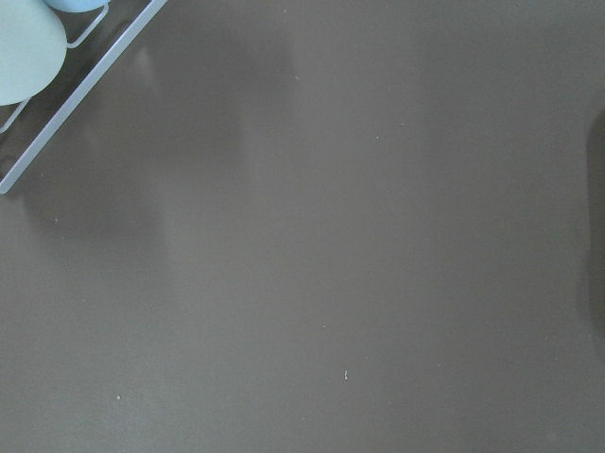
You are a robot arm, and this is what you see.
Roughly how far is pixel <196, 296> from pixel <478, 47> in the actual scene?
Answer:
29.9 centimetres
What distance separates pixel <428, 346> from the camera?
Answer:
35.7 centimetres
Pixel <247, 229>: more than 20 centimetres from the lens or not? (yes/no)
Answer:
yes
Depth of pixel <439, 88> from the viewer?
Answer:
34.6 centimetres
What's the depth of pixel <196, 296> in this frame?
Answer:
35.6 centimetres
From the viewpoint of this shot, is pixel <217, 109> under 10 centimetres away? (yes/no)
Answer:
no
